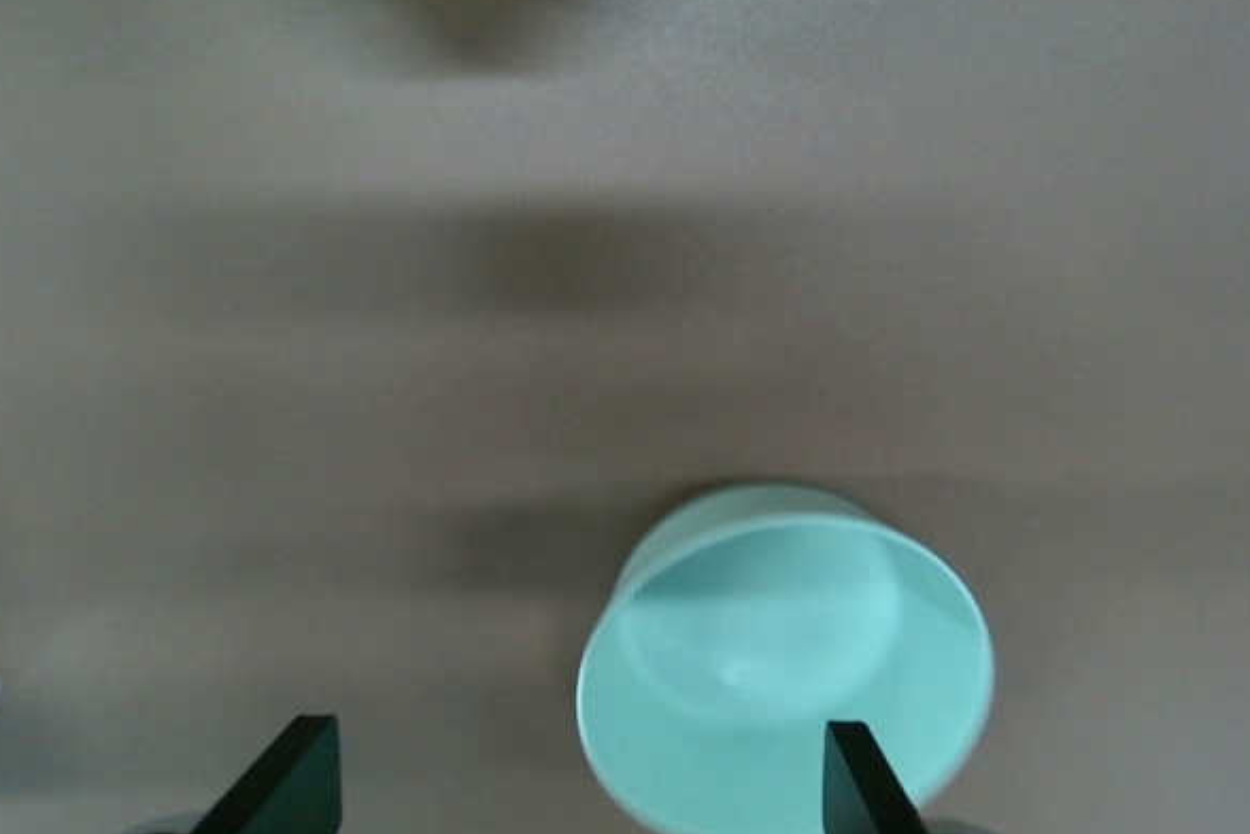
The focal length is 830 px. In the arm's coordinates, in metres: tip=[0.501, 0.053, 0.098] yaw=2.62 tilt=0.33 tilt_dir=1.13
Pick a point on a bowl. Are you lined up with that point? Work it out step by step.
Bowl: at (787, 669)
Going straight down, the gripper lands at: (593, 486)
Offset right in the picture ≈ 0.065 m
Offset up in the picture ≈ -0.073 m
Picture right, in the arm's axes = (cos(yaw), sin(yaw)) = (cos(2.62), sin(2.62)) = (-0.867, 0.498)
Picture up, in the arm's axes = (-sin(yaw), cos(yaw)) = (-0.498, -0.867)
Move = offset right × picture right + offset up × picture up = 0.065 × (-0.867, 0.498) + (-0.073) × (-0.498, -0.867) = (-0.020, 0.096) m
Target = tip + move = (0.501, 0.053) + (-0.020, 0.096) = (0.481, 0.149) m
Distance to move = √((-0.020)² + 0.096²) = 0.098 m
Lined up (within 0.02 m)? 0.098 ≥ 0.02, so no
